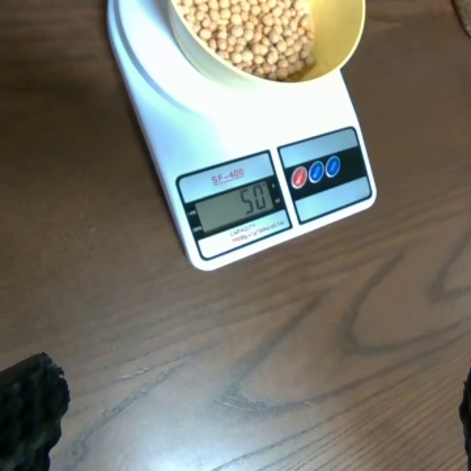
Q1. Relative to the gripper, is the pale yellow bowl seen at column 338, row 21 on the left? (yes/no)
A1. no

Q2. Along the approach vector, what's the offset from the TCP to the scale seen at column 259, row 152, in cm?
A2. 21.1

Q3. left/right distance from the fingertips to the scale
Measure in cm. Count right as positive.
A3. -0.6

